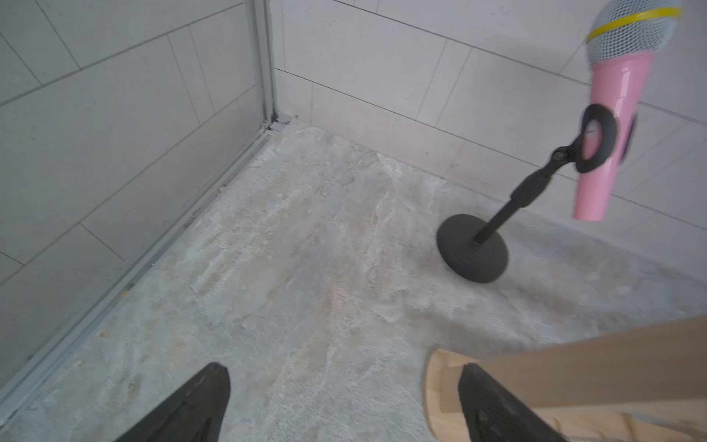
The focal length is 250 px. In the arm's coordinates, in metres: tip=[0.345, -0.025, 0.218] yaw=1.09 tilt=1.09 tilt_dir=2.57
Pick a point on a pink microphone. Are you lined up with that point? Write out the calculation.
Pink microphone: pixel (634, 25)
Spot straight below the gripper: (311, 400)
Gap right in the image ~ 0.211 m
Gap up in the image ~ 0.212 m
Image right, in the arm's axes = (cos(yaw), sin(yaw)) = (cos(1.09), sin(1.09)) = (0.462, 0.887)
Image up, in the arm's axes = (-sin(yaw), cos(yaw)) = (-0.887, 0.462)
Move = gap right * image right + gap up * image up = 0.211 * (0.462, 0.887) + 0.212 * (-0.887, 0.462) = (-0.091, 0.285) m
New position = tip + move = (0.345, -0.025) + (-0.091, 0.285) = (0.254, 0.260) m
Length of the move = sqrt((-0.091)**2 + 0.285**2) = 0.299 m
Lined up (within 0.02 m)? 0.299 >= 0.02, so no
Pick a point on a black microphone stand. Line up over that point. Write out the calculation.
Black microphone stand: pixel (472, 247)
Spot straight below the gripper: (311, 400)
Gap right in the image ~ 0.234 m
Gap up in the image ~ 0.185 m
Image right, in the arm's axes = (cos(yaw), sin(yaw)) = (cos(1.09), sin(1.09)) = (0.462, 0.887)
Image up, in the arm's axes = (-sin(yaw), cos(yaw)) = (-0.887, 0.462)
Move = gap right * image right + gap up * image up = 0.234 * (0.462, 0.887) + 0.185 * (-0.887, 0.462) = (-0.056, 0.293) m
New position = tip + move = (0.345, -0.025) + (-0.056, 0.293) = (0.289, 0.268) m
Length of the move = sqrt((-0.056)**2 + 0.293**2) = 0.298 m
Lined up already (within 0.02 m)? 0.298 >= 0.02, so no
